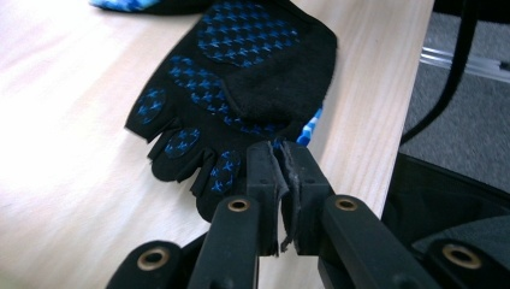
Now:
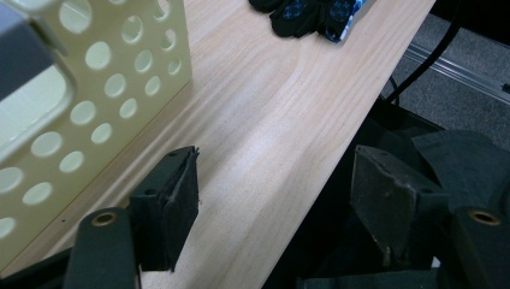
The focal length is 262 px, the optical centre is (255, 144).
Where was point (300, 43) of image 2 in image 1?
hidden
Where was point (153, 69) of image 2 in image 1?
out of view
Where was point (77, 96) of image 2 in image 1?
out of view
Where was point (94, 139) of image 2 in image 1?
out of view
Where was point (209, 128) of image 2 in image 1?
out of view
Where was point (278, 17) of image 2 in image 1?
[207, 187]
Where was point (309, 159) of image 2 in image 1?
out of view
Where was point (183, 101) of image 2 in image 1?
out of view
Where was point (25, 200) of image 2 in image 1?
out of view
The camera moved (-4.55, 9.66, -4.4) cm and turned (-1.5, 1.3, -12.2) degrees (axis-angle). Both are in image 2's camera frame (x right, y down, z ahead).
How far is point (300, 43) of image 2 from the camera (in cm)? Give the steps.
In image 1: hidden, so can't triangulate
Depth ≈ 17.0 cm
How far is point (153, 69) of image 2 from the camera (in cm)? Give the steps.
In image 1: out of view, so can't triangulate
Depth ≈ 11.3 cm
